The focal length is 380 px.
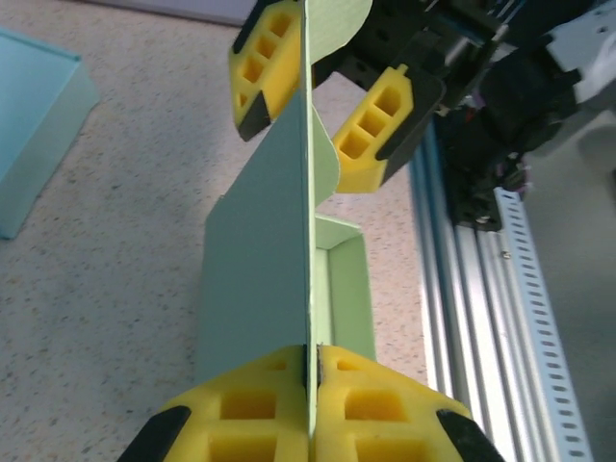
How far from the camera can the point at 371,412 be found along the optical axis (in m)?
0.071

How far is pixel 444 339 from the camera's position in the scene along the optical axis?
351 millimetres

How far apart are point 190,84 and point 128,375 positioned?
0.925ft

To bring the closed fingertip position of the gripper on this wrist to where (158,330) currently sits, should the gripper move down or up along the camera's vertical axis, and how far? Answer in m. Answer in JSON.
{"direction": "down", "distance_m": 0.039}

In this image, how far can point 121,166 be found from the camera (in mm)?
319

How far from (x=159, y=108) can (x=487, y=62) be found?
0.297 m

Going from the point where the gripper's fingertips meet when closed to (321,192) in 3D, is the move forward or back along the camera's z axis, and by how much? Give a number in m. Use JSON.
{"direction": "forward", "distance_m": 0.068}

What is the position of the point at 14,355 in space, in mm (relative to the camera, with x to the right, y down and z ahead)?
(-187, 80, 236)

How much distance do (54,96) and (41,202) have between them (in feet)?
0.263

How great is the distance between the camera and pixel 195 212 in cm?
32.3

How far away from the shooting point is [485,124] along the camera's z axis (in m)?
0.409

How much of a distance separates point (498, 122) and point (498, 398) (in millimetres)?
271

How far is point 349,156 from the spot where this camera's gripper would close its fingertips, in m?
0.101

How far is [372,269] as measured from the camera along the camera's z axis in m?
0.357

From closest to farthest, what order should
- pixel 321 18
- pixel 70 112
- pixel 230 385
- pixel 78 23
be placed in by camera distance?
pixel 230 385, pixel 321 18, pixel 70 112, pixel 78 23

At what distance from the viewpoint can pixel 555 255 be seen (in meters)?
0.459

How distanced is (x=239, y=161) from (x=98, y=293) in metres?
0.169

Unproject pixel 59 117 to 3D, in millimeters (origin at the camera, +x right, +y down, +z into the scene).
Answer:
(-192, -87, 286)

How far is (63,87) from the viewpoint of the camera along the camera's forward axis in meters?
0.285

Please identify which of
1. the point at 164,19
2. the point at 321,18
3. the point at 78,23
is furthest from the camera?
the point at 164,19

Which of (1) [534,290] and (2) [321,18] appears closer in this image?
(2) [321,18]

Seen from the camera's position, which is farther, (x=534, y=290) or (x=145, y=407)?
(x=534, y=290)

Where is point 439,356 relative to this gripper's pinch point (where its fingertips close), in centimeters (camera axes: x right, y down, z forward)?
(11.9, 8.1, 24.7)

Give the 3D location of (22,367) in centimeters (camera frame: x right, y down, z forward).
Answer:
(-18.1, 8.7, 23.5)

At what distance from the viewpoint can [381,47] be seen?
0.182 metres

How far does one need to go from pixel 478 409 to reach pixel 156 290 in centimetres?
29.4
